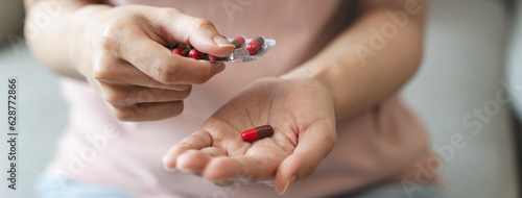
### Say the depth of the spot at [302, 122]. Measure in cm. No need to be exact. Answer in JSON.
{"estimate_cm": 45}

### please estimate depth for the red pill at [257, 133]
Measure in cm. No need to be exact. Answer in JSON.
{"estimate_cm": 44}

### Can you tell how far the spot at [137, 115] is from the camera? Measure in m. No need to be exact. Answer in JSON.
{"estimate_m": 0.47}

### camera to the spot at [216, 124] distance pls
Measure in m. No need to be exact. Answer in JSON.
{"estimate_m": 0.45}

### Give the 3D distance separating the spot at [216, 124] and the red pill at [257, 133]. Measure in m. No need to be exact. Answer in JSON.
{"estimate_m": 0.03}

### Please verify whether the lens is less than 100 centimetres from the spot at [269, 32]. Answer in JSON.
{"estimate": true}

